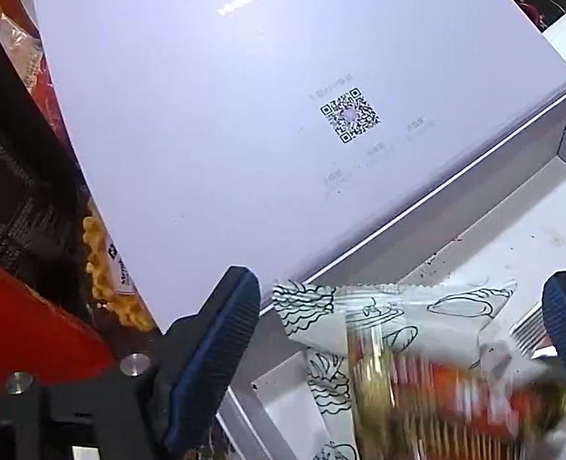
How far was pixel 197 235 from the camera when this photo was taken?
17.3cm

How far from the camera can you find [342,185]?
172 millimetres

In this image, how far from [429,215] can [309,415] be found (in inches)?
4.24

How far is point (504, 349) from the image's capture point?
0.434 ft

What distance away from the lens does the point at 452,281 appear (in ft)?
0.673

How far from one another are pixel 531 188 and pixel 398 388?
0.148m

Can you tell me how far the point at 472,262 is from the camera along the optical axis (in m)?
0.206

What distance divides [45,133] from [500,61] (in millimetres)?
244

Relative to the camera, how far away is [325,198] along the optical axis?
0.172 m

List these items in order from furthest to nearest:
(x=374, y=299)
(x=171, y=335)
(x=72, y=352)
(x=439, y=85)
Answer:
1. (x=72, y=352)
2. (x=439, y=85)
3. (x=374, y=299)
4. (x=171, y=335)

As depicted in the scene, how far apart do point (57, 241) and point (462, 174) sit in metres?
0.227

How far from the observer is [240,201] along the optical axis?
6.86 inches

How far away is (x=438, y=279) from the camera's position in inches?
8.17

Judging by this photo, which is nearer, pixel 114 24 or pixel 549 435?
pixel 549 435

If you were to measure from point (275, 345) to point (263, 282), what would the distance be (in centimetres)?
3.9

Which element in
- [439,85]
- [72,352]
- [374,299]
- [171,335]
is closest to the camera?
[171,335]

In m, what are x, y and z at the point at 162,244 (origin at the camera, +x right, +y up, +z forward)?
(-0.048, -0.007, 0.174)

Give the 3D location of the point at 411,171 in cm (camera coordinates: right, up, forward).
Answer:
(5.1, 2.3, 17.1)

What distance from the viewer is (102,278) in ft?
0.755

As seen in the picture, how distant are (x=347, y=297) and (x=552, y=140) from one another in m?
0.143

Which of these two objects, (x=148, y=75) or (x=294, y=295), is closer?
(x=294, y=295)

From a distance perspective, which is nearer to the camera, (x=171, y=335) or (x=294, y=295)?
(x=171, y=335)

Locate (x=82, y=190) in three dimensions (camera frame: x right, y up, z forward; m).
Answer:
(-0.118, 0.018, 0.242)
